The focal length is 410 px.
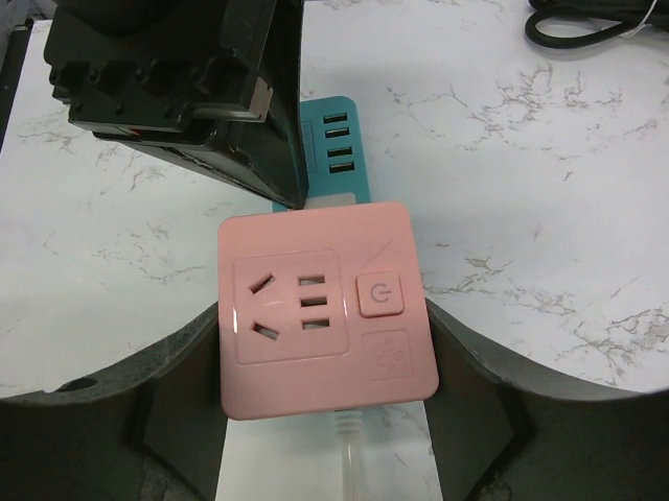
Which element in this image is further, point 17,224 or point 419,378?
point 17,224

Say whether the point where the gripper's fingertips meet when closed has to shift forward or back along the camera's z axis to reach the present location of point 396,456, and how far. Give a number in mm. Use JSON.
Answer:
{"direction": "forward", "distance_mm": 36}

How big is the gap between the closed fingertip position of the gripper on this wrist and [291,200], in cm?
5.7

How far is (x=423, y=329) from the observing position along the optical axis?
0.115 m

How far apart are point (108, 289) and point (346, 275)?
158 millimetres

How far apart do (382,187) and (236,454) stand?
0.159 metres

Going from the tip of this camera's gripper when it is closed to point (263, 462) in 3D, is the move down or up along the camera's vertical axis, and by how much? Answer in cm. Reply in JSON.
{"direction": "down", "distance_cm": 7.6}

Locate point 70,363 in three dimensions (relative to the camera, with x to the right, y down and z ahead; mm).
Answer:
(-131, 56, 202)

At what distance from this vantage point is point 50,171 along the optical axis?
24.5cm

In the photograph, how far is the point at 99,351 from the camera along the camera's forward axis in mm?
204

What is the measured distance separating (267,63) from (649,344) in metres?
0.224

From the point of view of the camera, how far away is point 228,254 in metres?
0.122

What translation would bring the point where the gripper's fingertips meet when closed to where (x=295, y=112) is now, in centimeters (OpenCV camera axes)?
(-1.3, -7.8, 1.8)

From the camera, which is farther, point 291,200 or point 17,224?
point 17,224

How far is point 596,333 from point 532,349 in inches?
1.38

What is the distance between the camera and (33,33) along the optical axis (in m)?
0.290

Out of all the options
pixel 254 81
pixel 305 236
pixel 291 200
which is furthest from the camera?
pixel 291 200

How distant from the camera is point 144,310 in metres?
0.212

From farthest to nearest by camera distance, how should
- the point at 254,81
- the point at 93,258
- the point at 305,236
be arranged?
the point at 93,258 > the point at 305,236 > the point at 254,81

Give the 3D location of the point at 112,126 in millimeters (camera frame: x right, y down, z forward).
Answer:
(-65, -37, 120)

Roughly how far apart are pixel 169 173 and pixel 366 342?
0.184 m

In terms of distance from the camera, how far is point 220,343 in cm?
11.5

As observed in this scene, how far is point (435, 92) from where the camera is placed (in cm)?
26.7

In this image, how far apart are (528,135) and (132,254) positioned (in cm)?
24.6

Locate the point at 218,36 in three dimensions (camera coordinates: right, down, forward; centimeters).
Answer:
(-2.6, -4.9, 9.3)

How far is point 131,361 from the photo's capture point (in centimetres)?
9.0

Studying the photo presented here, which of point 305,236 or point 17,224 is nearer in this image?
point 305,236
